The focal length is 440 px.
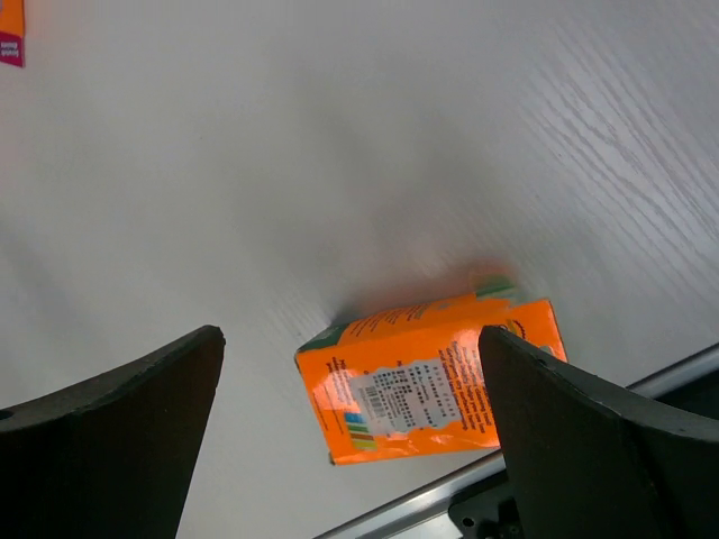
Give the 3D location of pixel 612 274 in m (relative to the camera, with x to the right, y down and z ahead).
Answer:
(0.128, 0.001, 0.220)

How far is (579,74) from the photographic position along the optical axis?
0.201 meters

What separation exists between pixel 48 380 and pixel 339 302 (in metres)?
0.288

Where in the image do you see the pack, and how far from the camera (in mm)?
[433, 376], 210 mm

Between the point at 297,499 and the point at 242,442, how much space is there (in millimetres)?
59

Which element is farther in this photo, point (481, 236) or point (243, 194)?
point (243, 194)

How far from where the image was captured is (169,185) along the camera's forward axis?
0.937ft

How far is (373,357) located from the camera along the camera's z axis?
219 mm

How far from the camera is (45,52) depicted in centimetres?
28.7

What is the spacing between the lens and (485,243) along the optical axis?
23.5cm

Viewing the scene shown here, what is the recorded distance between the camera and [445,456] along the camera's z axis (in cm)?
27.9

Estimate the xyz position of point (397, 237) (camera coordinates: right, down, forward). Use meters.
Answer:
(0.021, -0.020, 0.249)

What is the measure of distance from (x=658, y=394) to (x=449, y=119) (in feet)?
0.588

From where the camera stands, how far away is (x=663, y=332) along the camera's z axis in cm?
22.0

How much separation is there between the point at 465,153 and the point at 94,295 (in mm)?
289

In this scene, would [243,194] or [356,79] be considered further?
[243,194]

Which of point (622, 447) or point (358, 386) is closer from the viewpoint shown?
point (622, 447)

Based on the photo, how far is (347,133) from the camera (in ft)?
0.791
